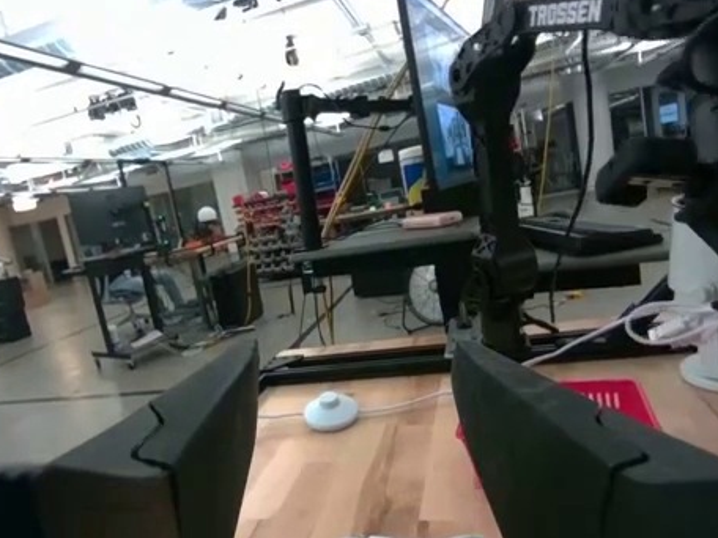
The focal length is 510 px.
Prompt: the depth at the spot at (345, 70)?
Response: 175.8 inches

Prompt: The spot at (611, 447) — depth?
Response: 2.6 inches

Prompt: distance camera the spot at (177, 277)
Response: 154.1 inches

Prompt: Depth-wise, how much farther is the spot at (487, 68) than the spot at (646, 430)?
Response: 21.5 inches

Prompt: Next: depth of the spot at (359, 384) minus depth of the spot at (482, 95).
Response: 6.0 inches

